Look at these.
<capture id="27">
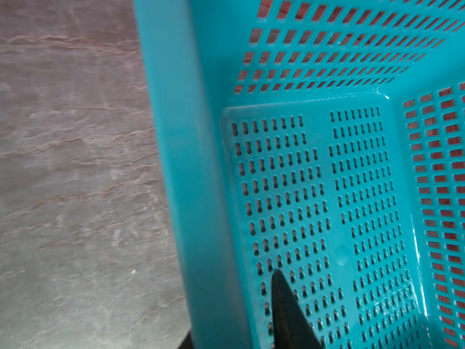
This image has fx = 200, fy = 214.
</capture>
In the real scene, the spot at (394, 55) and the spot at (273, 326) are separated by 17.9 centimeters, point to point.
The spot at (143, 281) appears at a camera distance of 14.0 centimeters.
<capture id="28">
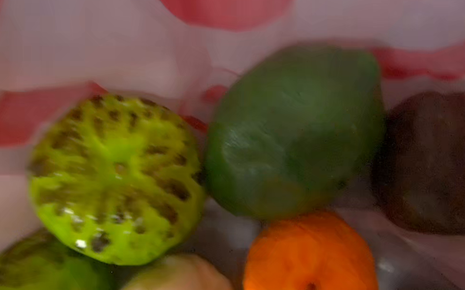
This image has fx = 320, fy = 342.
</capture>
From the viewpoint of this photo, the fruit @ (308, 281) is 13.4 centimeters away.
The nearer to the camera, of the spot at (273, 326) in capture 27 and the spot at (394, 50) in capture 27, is the spot at (273, 326) in capture 27.
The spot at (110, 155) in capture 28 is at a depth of 15.1 centimeters.
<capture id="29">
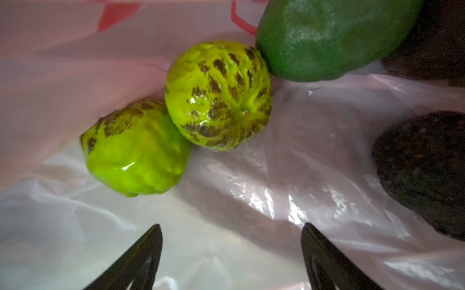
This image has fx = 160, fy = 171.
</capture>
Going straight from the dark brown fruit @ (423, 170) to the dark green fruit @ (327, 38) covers 8.6 centimeters.
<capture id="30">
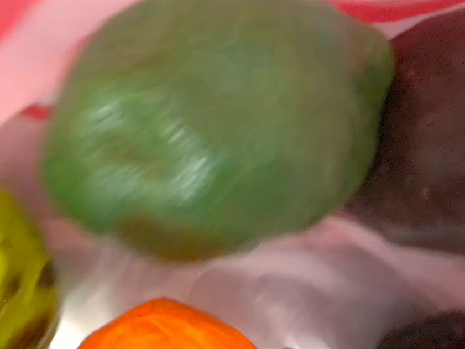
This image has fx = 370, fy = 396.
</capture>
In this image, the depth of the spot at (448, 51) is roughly 9.7 centimeters.
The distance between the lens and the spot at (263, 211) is 8.3 centimeters.
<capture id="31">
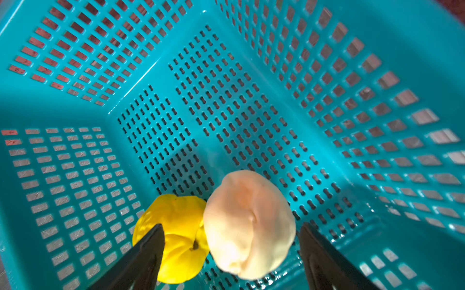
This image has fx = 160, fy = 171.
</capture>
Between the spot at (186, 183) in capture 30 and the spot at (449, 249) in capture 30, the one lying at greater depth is the spot at (449, 249) in capture 30.
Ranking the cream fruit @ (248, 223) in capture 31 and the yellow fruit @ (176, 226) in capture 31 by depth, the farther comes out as the yellow fruit.
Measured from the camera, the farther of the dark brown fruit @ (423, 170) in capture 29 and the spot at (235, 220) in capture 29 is the spot at (235, 220) in capture 29.
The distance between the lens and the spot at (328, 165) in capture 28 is 13.2 centimeters.
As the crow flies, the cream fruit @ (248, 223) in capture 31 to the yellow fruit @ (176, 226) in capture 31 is 6.3 centimeters.
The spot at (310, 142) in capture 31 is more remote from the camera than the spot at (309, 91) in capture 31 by 3.2 centimeters.
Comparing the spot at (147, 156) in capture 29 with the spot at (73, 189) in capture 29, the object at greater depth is the spot at (73, 189) in capture 29.
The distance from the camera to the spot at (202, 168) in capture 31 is 18.9 centimeters.
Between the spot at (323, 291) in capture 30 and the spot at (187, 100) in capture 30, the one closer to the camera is the spot at (187, 100) in capture 30.
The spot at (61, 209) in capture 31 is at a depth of 14.0 centimeters.
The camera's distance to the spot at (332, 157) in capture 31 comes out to 15.3 centimeters.
